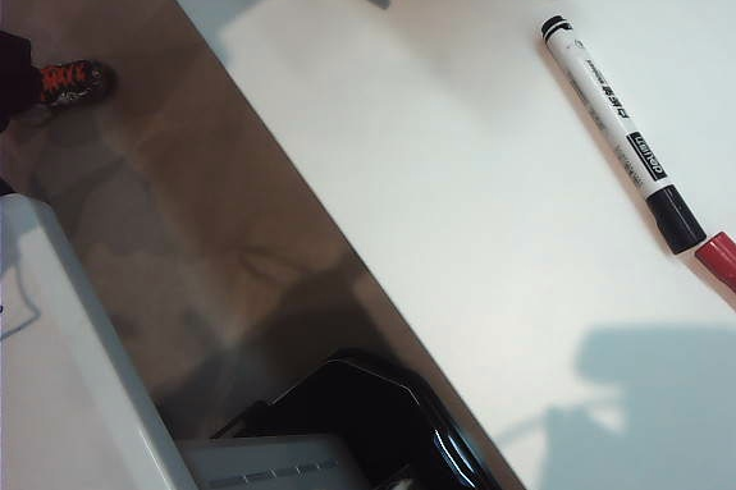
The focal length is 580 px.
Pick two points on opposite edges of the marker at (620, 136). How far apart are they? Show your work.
Real size ≈ 14.5 cm
Endpoints: (548, 21), (691, 247)
Size in pixels = sqrt((691 - 548)^2 + (247 - 21)^2) = 267 px
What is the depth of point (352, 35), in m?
0.370
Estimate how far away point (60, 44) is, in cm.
159.5
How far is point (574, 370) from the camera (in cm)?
30.1
